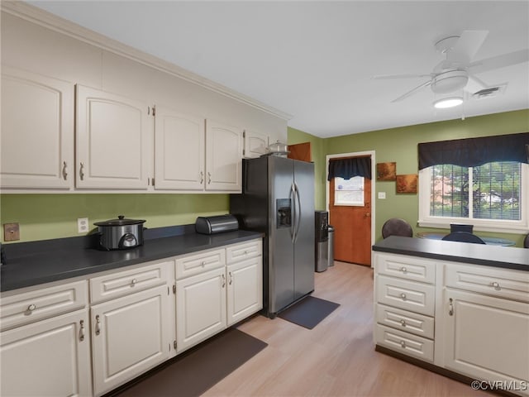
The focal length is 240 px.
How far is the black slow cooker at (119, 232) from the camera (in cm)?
187.6
